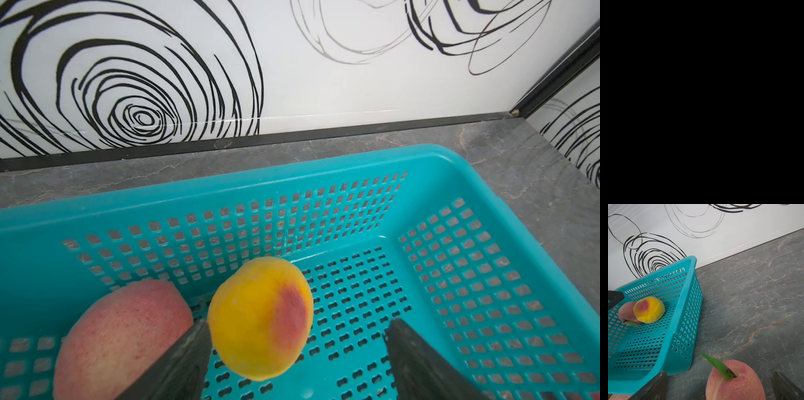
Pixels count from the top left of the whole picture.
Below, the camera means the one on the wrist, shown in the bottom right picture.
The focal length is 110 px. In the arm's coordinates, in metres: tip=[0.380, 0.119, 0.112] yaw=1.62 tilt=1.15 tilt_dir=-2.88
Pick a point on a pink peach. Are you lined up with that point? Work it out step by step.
Pink peach: pixel (736, 384)
Spot straight below the gripper: (740, 371)
Gap right in the image ≈ -0.003 m
Gap up in the image ≈ -0.013 m
Image right, in the arm's axes = (cos(yaw), sin(yaw)) = (cos(1.62), sin(1.62)) = (-0.049, 0.999)
Image up, in the arm's axes = (-sin(yaw), cos(yaw)) = (-0.999, -0.049)
Move = gap right * image right + gap up * image up = -0.003 * (-0.049, 0.999) + (-0.013) * (-0.999, -0.049) = (0.013, -0.002) m
Target = tip + move = (0.380, 0.119) + (0.013, -0.002) = (0.393, 0.117) m
Distance to move = sqrt(0.013^2 + (-0.002)^2) = 0.013 m
Lined up (within 0.02 m)? 0.013 < 0.02, so yes
